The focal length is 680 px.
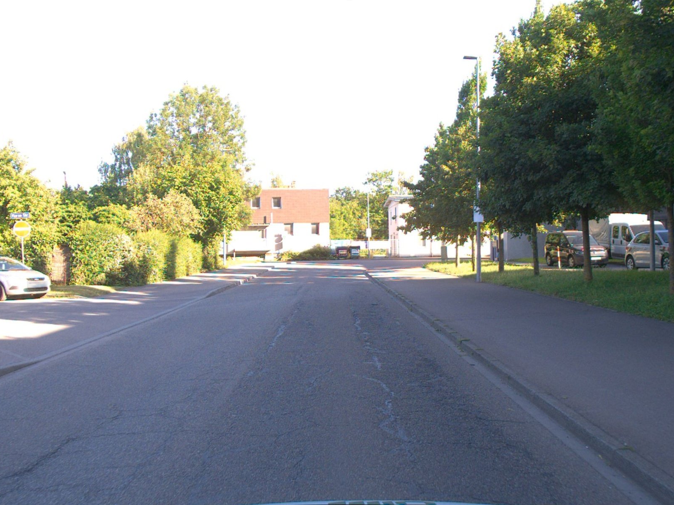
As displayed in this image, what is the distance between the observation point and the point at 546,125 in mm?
17887

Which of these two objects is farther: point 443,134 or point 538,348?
point 443,134

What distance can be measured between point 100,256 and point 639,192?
20827 millimetres

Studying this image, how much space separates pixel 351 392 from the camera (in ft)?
24.8

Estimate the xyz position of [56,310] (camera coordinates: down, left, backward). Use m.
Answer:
(1.55, 7.81, -19.05)

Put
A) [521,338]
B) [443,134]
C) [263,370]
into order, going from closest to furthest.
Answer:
[263,370], [521,338], [443,134]

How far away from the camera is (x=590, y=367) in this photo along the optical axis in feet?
27.2

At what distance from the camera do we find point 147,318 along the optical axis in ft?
55.2

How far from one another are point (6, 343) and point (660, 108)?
1175cm

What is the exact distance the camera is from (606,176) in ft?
55.1

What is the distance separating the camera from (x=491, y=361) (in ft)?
29.9

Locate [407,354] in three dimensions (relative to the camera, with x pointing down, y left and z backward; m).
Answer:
(1.49, -1.07, -10.35)

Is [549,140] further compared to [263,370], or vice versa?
[549,140]

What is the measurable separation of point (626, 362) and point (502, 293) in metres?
11.6

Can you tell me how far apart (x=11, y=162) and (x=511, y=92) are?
2043cm

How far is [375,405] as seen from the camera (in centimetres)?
694

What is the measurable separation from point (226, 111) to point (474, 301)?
4217 cm

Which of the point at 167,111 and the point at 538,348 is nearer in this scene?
the point at 538,348

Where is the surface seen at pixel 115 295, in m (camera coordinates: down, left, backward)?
(1.48, 8.02, -24.80)

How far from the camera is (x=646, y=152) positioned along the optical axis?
1418 centimetres

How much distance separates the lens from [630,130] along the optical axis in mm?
14090

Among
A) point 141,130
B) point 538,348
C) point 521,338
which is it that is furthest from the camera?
point 141,130

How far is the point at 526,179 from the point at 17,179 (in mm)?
20998
